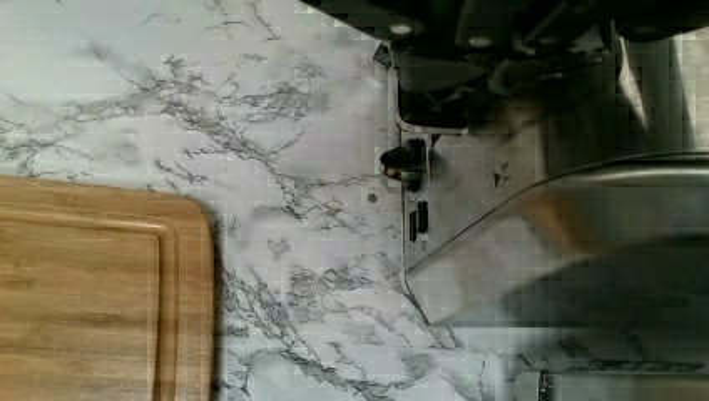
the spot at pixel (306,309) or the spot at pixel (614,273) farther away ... spot at pixel (306,309)
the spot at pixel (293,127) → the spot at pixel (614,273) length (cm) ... 20.7
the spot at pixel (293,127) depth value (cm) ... 32.3
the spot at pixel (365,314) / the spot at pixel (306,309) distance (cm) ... 3.3
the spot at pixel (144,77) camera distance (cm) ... 31.7
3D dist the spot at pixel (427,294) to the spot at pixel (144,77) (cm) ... 21.5
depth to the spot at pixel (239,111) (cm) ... 32.0
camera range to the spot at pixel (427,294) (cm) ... 25.1
